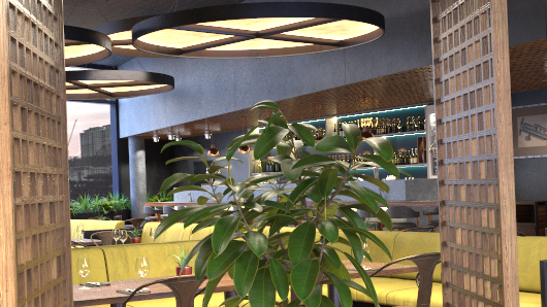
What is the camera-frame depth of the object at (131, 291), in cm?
576.4
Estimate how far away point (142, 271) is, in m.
5.881
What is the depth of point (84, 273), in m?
6.042
